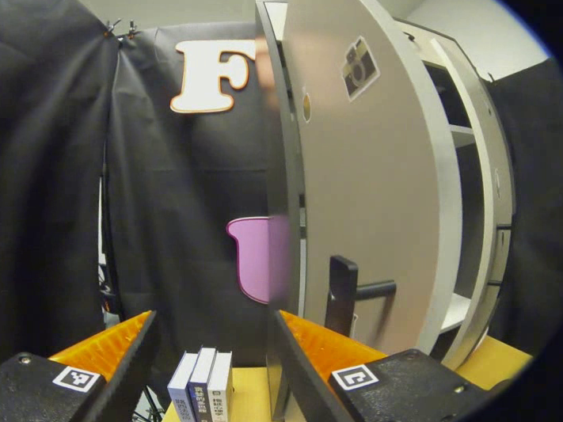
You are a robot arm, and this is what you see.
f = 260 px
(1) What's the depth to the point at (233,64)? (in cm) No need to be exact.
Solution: 61 centimetres
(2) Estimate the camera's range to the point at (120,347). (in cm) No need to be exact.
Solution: 8 centimetres
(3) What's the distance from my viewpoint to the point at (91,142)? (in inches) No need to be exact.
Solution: 19 inches
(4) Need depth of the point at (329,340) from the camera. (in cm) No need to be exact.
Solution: 11 centimetres
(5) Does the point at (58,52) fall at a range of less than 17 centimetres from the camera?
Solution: No
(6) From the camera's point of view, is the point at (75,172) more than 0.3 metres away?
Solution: Yes
